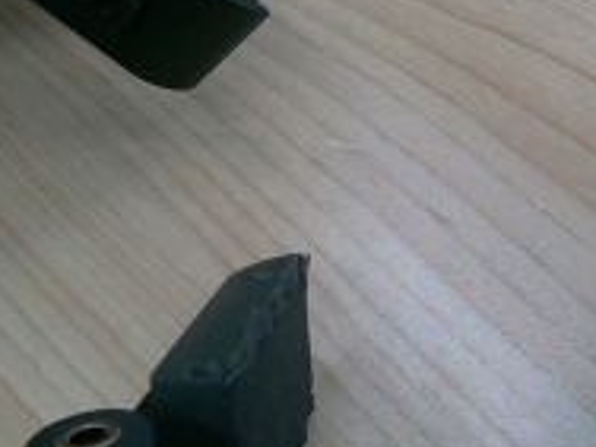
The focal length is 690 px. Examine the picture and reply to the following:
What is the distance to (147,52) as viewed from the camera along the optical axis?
12.7 centimetres

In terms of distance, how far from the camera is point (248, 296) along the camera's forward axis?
8.5 centimetres

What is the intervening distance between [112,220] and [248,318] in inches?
2.68

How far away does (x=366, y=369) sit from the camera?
112mm

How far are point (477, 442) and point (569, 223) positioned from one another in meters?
0.044

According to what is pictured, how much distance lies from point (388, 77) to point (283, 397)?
0.085 m

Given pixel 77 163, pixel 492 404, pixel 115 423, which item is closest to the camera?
pixel 115 423

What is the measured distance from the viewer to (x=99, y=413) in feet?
0.236

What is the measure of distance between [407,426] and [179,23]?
2.99 inches

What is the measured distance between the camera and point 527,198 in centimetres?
12.3

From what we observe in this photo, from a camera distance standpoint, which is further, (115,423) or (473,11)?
(473,11)

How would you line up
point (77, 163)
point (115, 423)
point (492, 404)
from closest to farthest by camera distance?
point (115, 423) < point (492, 404) < point (77, 163)

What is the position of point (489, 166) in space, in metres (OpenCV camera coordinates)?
(0.037, -0.011, 0.129)

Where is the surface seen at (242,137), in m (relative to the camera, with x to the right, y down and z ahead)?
(-0.010, -0.017, 0.146)

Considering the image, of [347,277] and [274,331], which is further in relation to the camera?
[347,277]

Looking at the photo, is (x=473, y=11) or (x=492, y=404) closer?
(x=492, y=404)

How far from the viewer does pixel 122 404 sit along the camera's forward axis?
0.118m

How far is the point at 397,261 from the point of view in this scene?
12.2 centimetres

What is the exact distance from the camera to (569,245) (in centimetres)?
11.6

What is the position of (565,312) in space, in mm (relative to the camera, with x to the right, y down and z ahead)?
(45, 15, 109)

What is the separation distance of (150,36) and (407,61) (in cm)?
5.4

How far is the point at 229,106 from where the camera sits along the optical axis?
0.496ft

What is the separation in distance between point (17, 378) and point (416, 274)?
69 millimetres
